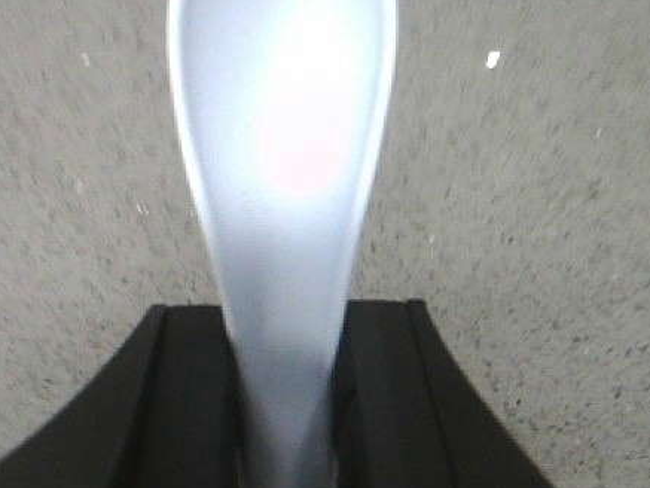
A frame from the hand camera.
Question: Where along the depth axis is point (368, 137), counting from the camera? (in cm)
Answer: 10.5 centimeters

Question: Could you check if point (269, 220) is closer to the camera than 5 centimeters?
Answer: No

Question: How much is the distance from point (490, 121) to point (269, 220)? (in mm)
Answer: 294 millimeters

